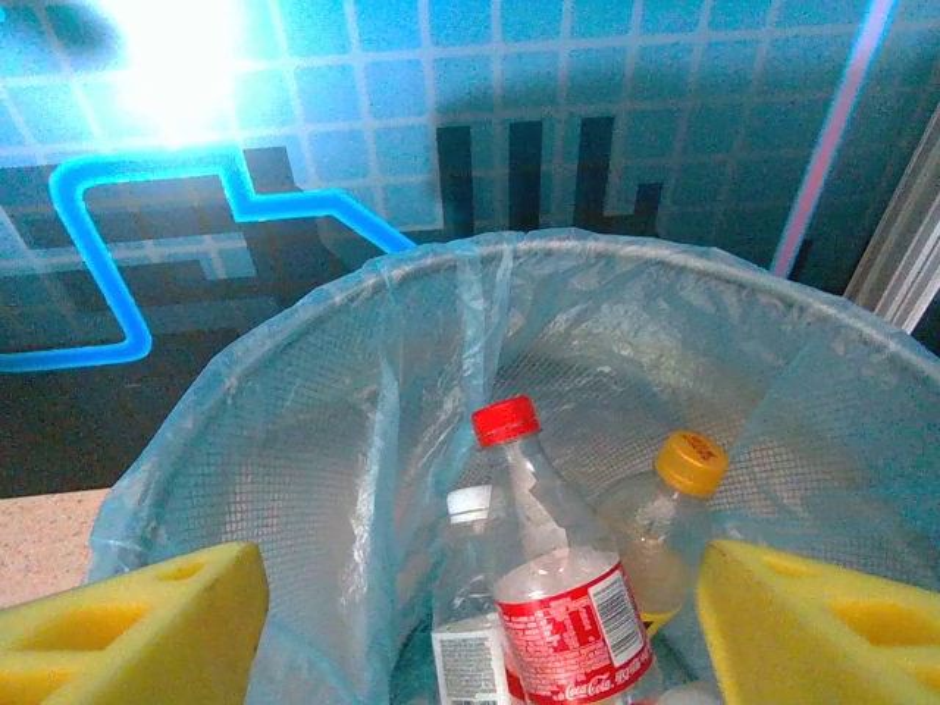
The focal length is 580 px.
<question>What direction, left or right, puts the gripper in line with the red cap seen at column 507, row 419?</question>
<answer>Right</answer>
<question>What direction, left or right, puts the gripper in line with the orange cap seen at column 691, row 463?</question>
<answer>Right</answer>
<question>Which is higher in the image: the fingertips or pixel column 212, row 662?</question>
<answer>The fingertips</answer>
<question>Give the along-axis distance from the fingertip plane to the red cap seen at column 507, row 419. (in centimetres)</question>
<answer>About 14.0 centimeters</answer>
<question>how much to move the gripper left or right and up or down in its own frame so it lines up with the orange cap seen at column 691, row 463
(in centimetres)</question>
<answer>9.9 centimeters right, then 8.8 centimeters down</answer>
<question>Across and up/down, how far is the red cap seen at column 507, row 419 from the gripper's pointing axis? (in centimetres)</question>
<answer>1.3 centimeters right, then 5.9 centimeters down</answer>
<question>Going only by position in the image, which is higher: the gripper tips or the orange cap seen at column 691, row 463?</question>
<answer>The orange cap seen at column 691, row 463</answer>
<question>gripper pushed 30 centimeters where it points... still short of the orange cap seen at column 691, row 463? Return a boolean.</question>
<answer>False</answer>
